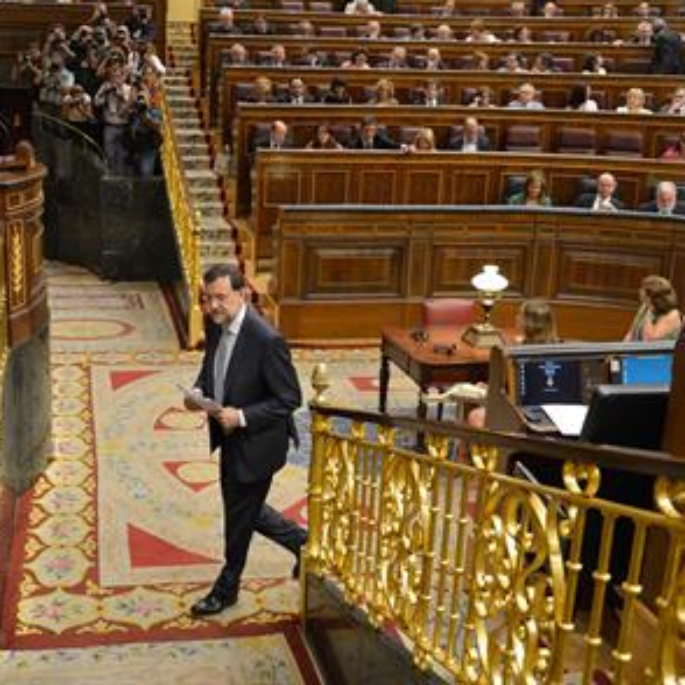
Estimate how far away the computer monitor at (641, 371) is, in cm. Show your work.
Endpoints: (617, 369), (671, 369)
True size ≈ 23.8 cm
Size in the image = 671 − 617 = 54 px
Focal length ≈ 970 px
Distance from the camera = focal length × true size ÷ size in the image = 970 × 23.8 ÷ 54 = 427.5 cm
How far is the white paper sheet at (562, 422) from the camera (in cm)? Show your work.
Endpoints: (541, 409), (588, 409)
True size ≈ 19.4 cm
Size in the image = 588 − 541 = 47 px
Distance from the camera = focal length × true size ÷ size in the image = 970 × 19.4 ÷ 47 = 400.4 cm
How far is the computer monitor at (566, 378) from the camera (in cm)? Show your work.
Endpoints: (515, 381), (607, 379)
True size ≈ 40.8 cm
Size in the image = √((607 − 515)² + (381 − 379)²) = 92 px
Distance from the camera = focal length × true size ÷ size in the image = 970 × 40.8 ÷ 92 = 430.2 cm
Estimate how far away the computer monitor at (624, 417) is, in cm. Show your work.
Endpoints: (586, 417), (667, 417)
True size ≈ 26.2 cm
Size in the image = 667 − 586 = 81 px
Distance from the camera = focal length × true size ÷ size in the image = 970 × 26.2 ÷ 81 = 313.8 cm
